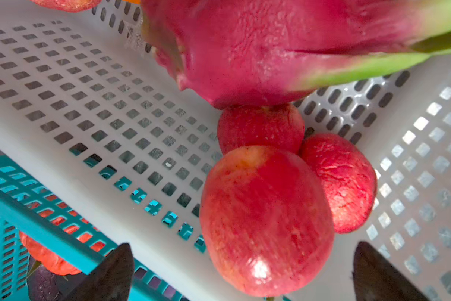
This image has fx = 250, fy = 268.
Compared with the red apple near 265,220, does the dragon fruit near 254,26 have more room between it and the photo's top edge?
No.
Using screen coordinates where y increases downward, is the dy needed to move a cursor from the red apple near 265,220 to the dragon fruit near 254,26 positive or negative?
Negative.
